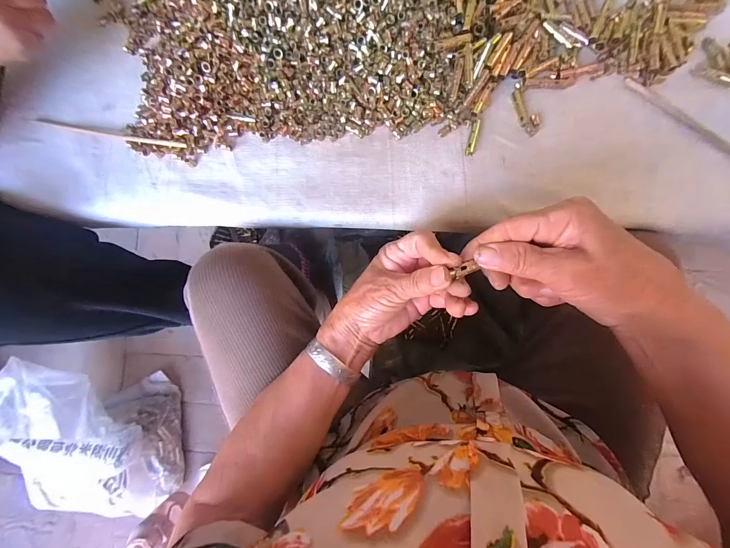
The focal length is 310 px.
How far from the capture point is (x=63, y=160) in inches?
15.03

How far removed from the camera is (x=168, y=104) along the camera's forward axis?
354mm

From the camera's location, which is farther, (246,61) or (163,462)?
(163,462)

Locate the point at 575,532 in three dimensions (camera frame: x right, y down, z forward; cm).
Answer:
(11.1, 13.5, 16.5)

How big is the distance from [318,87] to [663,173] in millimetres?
370

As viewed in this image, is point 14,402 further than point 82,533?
No

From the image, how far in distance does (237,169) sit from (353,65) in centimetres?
17.3

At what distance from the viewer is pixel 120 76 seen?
0.39 metres

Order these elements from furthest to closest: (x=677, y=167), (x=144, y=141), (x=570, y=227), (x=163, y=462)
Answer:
1. (x=163, y=462)
2. (x=144, y=141)
3. (x=677, y=167)
4. (x=570, y=227)

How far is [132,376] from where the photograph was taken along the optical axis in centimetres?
79.7

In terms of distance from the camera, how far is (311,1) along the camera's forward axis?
32.9cm

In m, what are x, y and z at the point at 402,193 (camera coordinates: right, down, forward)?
(0.041, -0.088, 0.345)

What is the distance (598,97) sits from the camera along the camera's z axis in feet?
1.11

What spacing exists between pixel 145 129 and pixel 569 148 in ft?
1.55

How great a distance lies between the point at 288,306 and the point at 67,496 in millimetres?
897

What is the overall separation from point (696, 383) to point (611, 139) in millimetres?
251

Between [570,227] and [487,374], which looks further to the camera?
[487,374]

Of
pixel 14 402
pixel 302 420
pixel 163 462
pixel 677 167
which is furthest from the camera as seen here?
pixel 163 462

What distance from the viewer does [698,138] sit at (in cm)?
32.0

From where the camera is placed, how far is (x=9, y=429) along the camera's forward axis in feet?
1.85

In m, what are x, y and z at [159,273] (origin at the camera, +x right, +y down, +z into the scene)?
(-0.366, 0.000, 0.561)

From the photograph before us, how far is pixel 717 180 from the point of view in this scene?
315mm

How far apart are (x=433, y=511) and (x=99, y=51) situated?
22.79 inches
